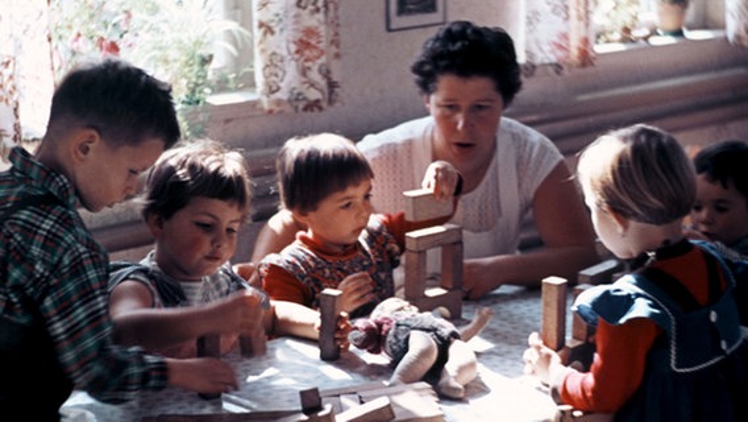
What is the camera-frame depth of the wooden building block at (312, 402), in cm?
217.5
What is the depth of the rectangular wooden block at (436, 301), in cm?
258.5
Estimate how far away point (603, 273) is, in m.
2.447
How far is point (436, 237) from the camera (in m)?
2.559
